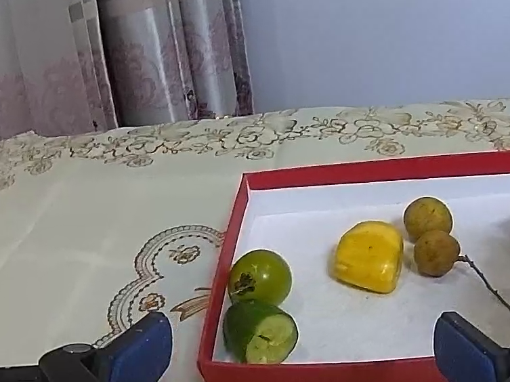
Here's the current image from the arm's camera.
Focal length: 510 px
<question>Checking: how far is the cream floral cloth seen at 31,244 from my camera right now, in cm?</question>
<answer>Its depth is about 36.9 cm.</answer>
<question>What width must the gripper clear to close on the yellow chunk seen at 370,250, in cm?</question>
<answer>My estimate is 3.8 cm.</answer>
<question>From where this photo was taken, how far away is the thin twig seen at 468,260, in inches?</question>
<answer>Depth: 11.2 in.</answer>
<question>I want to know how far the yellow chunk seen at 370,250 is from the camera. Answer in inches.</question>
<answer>Estimated at 11.2 in.</answer>
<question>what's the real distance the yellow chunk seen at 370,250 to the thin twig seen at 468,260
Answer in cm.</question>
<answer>Looks like 5.9 cm.</answer>
